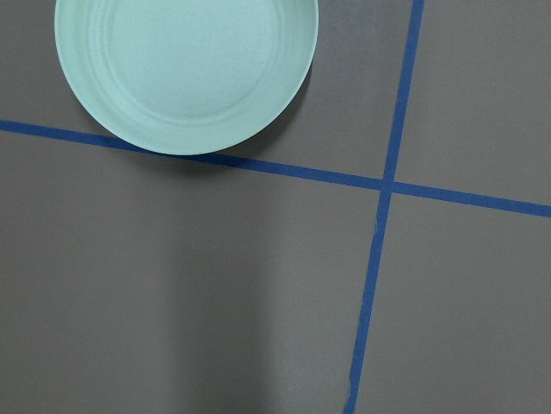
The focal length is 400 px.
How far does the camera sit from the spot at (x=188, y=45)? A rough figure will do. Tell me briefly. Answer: About 0.36 m from the camera.
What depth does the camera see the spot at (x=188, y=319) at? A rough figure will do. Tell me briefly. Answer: The camera is 0.38 m from the spot at (x=188, y=319).
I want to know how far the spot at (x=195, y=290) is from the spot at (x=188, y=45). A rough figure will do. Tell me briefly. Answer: Looks like 0.23 m.
